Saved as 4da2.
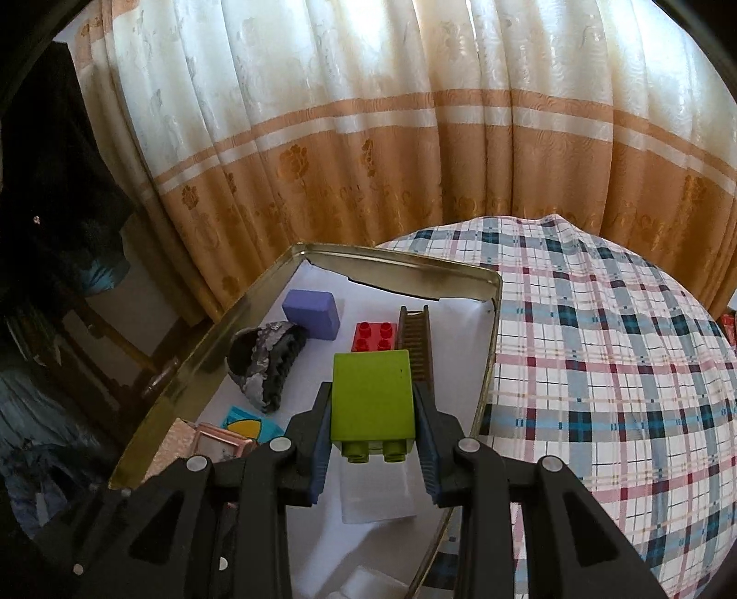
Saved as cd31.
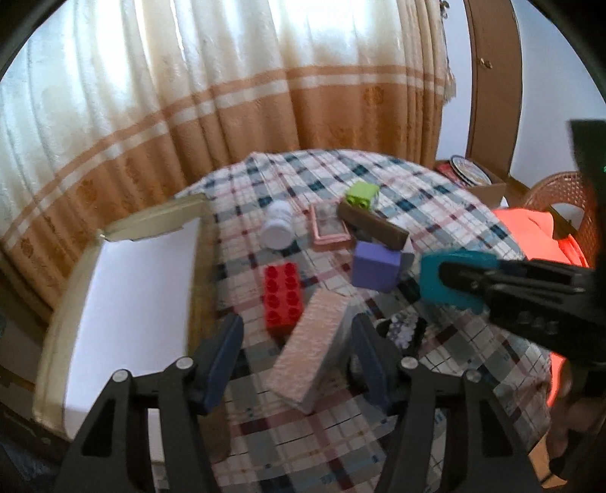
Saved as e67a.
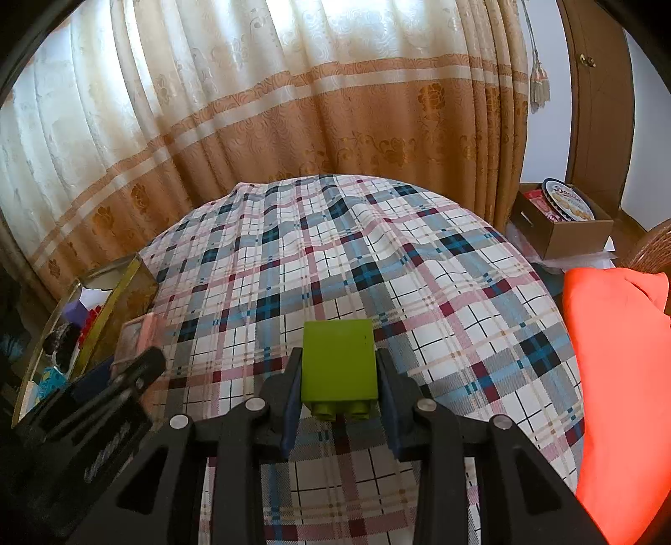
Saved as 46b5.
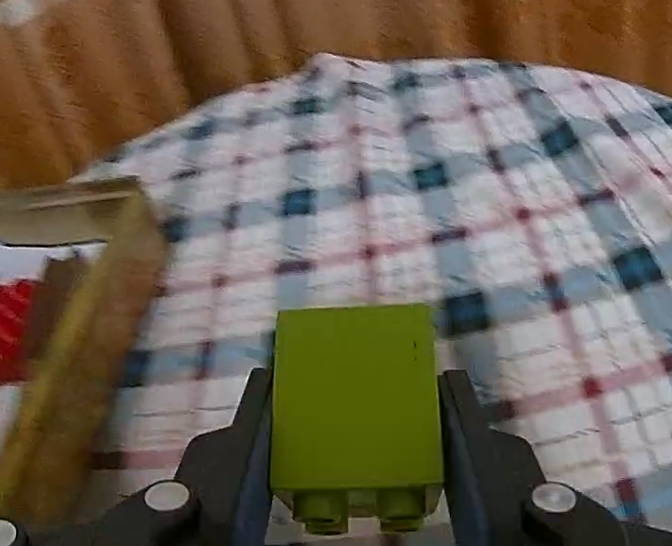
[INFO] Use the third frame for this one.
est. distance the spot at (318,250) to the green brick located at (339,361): 146 millimetres
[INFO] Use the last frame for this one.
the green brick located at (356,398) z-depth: 108 millimetres
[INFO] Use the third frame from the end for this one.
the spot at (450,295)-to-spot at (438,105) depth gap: 451 millimetres
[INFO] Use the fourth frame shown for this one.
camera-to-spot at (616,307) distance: 228 millimetres
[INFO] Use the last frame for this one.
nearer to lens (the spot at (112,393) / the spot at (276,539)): The spot at (276,539)
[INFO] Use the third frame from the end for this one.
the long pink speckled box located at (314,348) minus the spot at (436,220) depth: -114 millimetres
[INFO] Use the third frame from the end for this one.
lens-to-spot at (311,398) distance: 124 millimetres
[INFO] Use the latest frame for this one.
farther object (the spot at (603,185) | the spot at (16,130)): The spot at (16,130)
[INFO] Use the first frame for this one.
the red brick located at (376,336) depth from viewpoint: 207 millimetres
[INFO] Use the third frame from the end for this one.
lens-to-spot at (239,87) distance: 436 millimetres
